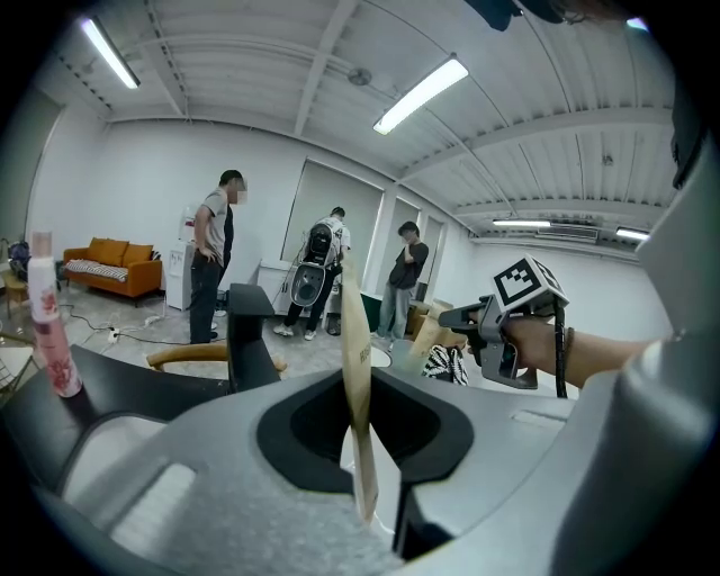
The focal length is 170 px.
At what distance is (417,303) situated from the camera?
10.874 ft

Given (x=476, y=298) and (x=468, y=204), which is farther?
(x=476, y=298)

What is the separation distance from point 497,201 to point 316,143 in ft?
11.624

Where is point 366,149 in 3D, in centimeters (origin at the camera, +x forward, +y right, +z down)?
(239.5, 10.5, -227.7)

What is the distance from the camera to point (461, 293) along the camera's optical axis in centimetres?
475.3

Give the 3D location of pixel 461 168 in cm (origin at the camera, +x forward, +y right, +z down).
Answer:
(220.8, 166.1, -191.4)

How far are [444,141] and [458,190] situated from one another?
55.40 inches

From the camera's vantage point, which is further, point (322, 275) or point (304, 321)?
point (304, 321)

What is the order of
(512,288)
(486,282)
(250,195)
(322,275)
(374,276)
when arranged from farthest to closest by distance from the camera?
(486,282)
(374,276)
(250,195)
(322,275)
(512,288)

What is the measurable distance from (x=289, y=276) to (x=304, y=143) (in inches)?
87.00

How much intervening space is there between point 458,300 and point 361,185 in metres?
4.212

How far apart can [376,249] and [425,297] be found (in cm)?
210.2

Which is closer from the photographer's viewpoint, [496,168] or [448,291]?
[496,168]

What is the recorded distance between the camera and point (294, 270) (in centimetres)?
209.6

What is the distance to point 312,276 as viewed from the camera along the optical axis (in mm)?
1797

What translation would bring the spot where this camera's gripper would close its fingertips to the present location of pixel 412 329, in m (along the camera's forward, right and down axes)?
(2.780, 0.920, 0.724)

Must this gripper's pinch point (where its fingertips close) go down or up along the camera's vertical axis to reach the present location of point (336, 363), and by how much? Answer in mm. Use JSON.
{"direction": "down", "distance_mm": 748}

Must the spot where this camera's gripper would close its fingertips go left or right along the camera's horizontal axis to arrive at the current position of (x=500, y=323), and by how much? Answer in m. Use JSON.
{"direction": "right", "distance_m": 0.166}

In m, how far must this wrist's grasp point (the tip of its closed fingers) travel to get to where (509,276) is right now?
0.210

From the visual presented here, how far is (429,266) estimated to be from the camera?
13.745ft

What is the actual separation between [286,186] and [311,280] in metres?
1.695

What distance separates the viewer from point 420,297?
14.183ft

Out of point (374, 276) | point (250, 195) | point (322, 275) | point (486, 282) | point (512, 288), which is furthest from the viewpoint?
point (486, 282)

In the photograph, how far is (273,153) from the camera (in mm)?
2080

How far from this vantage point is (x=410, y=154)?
2298 millimetres

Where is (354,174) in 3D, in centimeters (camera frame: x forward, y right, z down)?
(275.8, -8.9, -199.4)

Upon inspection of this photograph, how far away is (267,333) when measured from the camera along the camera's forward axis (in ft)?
6.028
